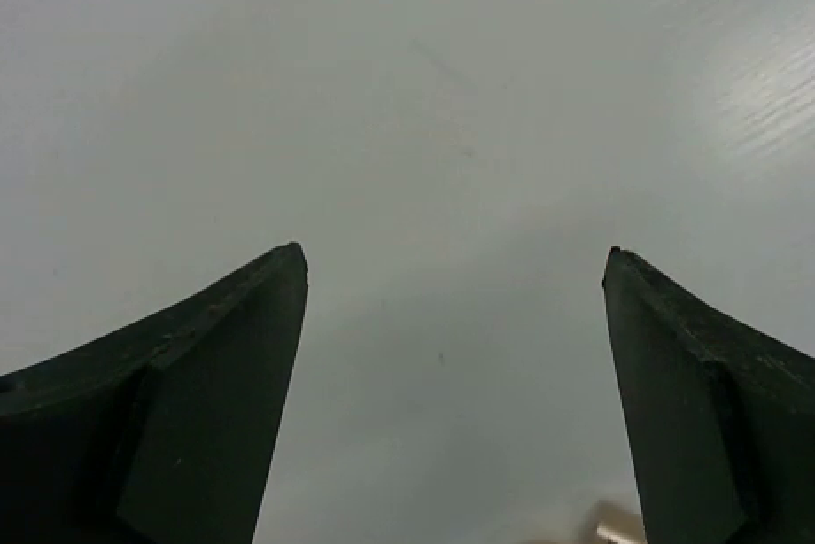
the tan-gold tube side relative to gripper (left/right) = right
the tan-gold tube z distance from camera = 28.1 cm
